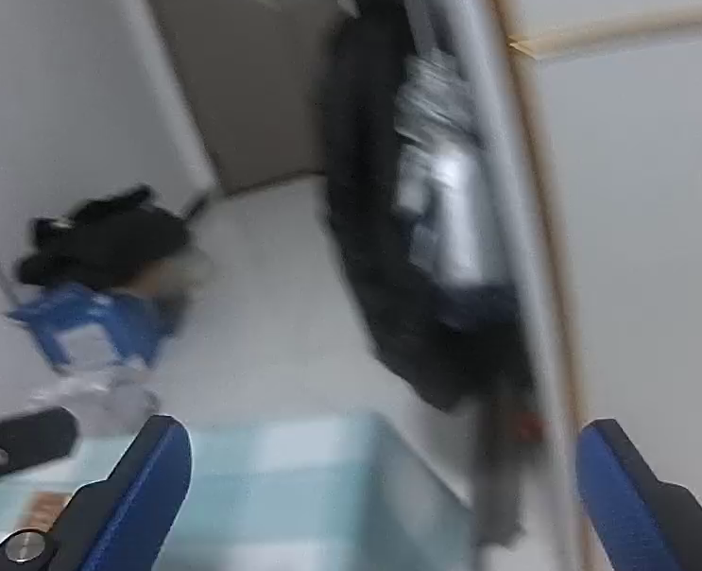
closer to viewer the point at (475, 377) vs the point at (196, 95) = the point at (475, 377)
range offset the point at (553, 305) behind the point at (18, 440) = 18.0 cm
d(the point at (196, 95), the point at (231, 40)) = 31.1 cm
the point at (59, 445) depth from viewpoint = 19.2 cm
camera-to-point at (597, 227) distance = 32.6 cm
real distance the point at (553, 305) to the point at (18, 440) = 30.7 cm
